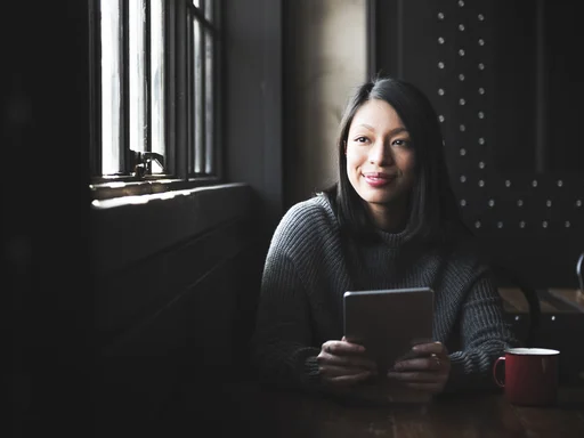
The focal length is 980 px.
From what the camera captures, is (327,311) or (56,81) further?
(327,311)

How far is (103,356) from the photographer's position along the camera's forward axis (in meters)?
1.35

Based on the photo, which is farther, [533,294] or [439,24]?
[439,24]

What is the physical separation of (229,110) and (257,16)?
16.2 inches

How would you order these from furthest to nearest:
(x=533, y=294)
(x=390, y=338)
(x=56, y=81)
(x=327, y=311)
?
(x=533, y=294) → (x=327, y=311) → (x=390, y=338) → (x=56, y=81)

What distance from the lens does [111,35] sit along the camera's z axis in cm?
198

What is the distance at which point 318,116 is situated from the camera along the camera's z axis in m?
4.26

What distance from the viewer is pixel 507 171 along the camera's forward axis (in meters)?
4.32

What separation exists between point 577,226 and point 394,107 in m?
2.20

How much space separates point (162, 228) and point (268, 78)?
2452 millimetres

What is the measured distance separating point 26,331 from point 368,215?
4.87 ft

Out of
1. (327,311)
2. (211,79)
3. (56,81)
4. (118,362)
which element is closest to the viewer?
(56,81)

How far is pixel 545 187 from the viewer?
14.2 feet

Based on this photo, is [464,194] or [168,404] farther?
[464,194]

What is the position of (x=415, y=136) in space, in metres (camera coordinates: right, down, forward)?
(0.30, -0.20, 2.34)

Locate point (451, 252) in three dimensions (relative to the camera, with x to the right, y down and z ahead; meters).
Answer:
(0.37, 0.08, 2.30)

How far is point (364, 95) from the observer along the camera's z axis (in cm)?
244

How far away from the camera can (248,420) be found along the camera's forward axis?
161 cm

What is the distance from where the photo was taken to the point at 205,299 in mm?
2578

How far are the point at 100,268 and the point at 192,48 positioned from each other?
2.11 meters

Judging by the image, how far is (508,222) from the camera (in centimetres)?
432

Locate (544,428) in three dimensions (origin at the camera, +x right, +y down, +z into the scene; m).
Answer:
(0.41, 0.34, 1.57)

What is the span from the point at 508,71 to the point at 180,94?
1.89 m
